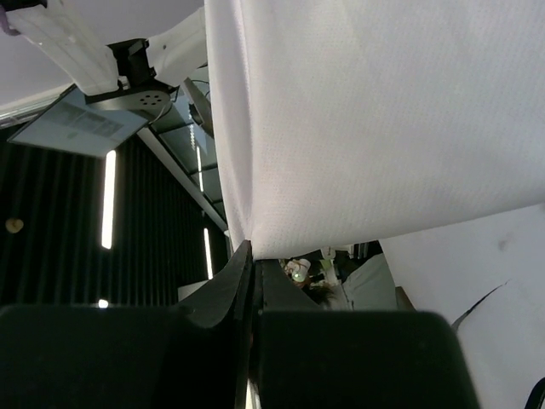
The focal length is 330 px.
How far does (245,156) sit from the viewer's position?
16.5cm

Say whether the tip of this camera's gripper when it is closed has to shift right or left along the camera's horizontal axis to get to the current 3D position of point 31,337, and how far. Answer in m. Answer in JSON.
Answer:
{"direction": "left", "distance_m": 0.017}

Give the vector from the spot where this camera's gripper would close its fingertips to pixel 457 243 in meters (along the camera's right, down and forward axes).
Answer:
(0.218, 0.022, 0.230)

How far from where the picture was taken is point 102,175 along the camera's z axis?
3.04 m

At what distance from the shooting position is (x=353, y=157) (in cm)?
14.8

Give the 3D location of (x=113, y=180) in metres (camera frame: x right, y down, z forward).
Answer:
(-1.509, -0.280, 3.148)

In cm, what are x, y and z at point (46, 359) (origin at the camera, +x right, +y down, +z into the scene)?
(-2.1, 1.4, 3.0)

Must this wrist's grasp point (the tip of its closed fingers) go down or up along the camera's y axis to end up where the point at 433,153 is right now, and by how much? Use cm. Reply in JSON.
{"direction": "up", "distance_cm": 4.1}

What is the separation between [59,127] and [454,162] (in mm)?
884

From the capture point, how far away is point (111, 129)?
94.3 centimetres

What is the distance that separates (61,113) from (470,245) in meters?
0.84

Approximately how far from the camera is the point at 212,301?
0.263 feet

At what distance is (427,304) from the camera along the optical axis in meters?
0.57

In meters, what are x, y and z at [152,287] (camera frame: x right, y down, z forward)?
(-1.131, 0.729, 3.111)

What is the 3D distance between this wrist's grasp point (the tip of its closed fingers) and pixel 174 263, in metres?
3.65

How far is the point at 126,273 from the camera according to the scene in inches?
112.87

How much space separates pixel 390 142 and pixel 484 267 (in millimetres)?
256

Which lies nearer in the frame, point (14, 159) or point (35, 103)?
point (35, 103)

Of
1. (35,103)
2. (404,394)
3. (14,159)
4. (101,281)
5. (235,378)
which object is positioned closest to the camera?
(404,394)

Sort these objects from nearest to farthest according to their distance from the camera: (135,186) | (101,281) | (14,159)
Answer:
(14,159), (101,281), (135,186)

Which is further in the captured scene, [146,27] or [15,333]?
[146,27]

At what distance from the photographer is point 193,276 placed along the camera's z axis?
385.5 centimetres

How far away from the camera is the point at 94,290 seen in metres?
2.49

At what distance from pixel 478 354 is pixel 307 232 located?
394 millimetres

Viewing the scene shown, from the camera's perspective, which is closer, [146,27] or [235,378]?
[235,378]

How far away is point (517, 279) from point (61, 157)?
3.10 m

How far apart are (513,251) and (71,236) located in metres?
2.79
